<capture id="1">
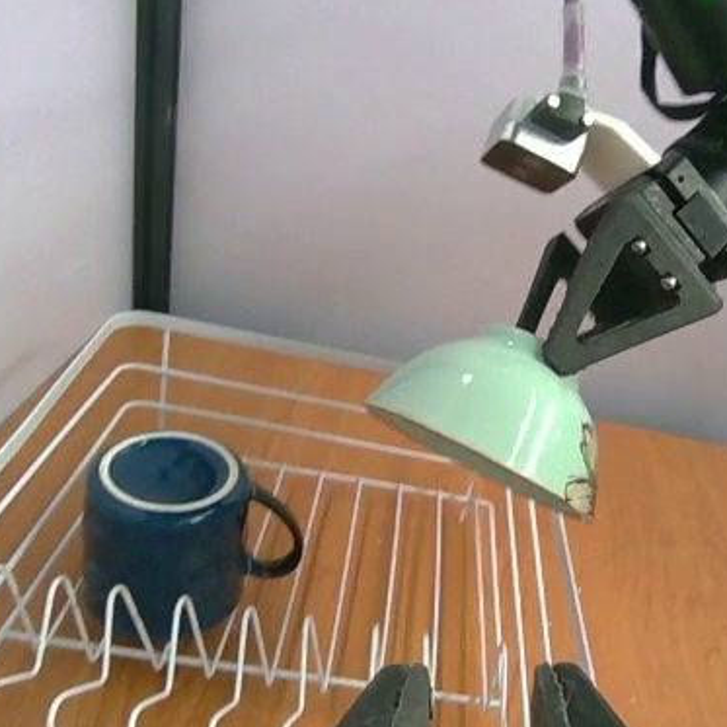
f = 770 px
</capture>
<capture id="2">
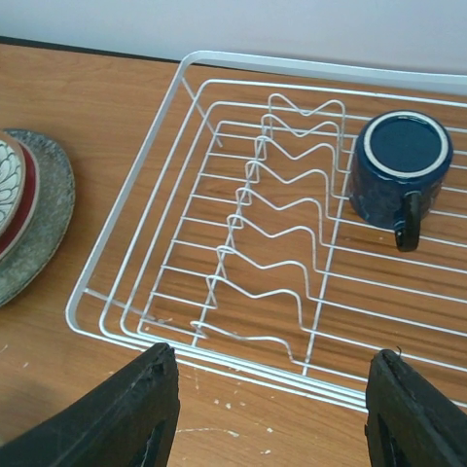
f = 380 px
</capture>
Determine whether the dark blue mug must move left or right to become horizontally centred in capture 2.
left

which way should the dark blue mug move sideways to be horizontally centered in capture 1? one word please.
right

